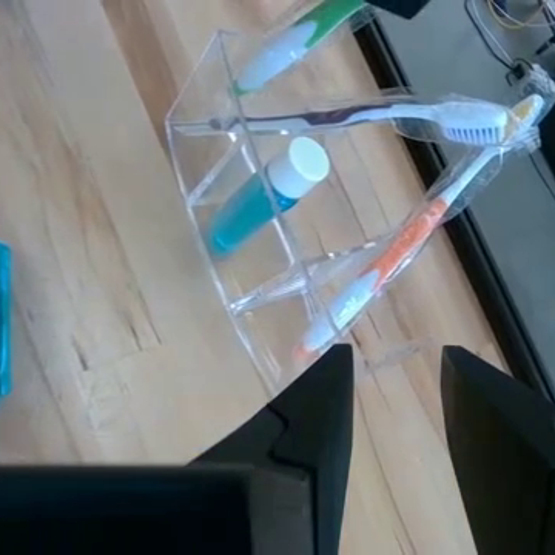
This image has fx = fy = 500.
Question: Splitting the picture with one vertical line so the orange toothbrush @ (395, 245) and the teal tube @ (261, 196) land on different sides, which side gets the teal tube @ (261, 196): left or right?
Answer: Left.

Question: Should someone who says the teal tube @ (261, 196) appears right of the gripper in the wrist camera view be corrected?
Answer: Yes.

